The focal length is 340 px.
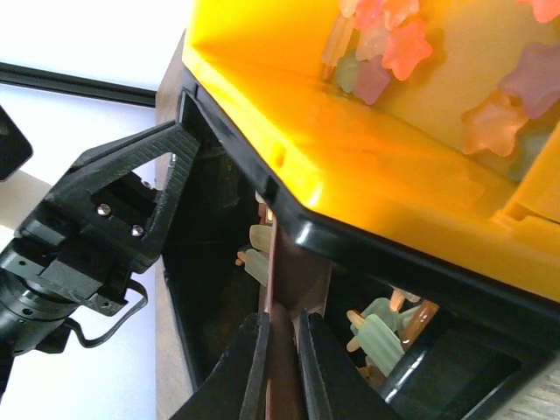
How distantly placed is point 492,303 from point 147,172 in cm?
71.6

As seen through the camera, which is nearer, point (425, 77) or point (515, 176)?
point (515, 176)

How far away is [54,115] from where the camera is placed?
0.68m

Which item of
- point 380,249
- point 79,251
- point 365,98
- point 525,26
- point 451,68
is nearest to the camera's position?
point 380,249

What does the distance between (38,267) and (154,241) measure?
0.192 feet

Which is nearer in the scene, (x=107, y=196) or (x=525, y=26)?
(x=525, y=26)

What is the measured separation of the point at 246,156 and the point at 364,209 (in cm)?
4.4

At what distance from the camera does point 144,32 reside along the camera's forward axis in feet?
1.84

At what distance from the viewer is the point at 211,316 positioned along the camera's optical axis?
0.19 meters

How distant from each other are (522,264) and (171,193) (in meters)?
0.17

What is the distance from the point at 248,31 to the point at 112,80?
0.66 metres

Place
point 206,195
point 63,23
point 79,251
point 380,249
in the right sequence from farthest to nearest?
point 63,23 → point 206,195 → point 79,251 → point 380,249

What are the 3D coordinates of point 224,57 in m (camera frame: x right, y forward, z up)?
(-0.026, 0.164, 0.073)

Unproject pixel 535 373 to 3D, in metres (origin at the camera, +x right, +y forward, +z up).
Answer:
(0.054, 0.071, -0.034)

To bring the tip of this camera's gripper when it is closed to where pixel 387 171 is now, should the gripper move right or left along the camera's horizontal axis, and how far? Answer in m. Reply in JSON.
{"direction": "right", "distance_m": 0.023}

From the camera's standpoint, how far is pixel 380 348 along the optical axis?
145 mm

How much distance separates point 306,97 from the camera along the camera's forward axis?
131 mm

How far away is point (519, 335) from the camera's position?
0.226 feet

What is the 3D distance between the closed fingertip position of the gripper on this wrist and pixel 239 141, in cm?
5.7

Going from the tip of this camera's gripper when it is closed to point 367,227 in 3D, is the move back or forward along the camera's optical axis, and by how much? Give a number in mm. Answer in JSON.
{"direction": "back", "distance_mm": 27}

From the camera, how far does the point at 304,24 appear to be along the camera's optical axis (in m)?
0.17

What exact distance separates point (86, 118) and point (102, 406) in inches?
22.52

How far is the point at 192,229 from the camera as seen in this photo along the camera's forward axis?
0.22 metres

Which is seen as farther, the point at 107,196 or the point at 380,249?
the point at 107,196

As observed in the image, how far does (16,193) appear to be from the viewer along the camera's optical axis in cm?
19.4

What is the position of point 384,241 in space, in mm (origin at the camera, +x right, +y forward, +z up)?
(21, 68, -6)

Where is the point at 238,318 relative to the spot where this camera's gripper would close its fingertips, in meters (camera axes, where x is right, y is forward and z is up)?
(-0.024, 0.098, -0.027)
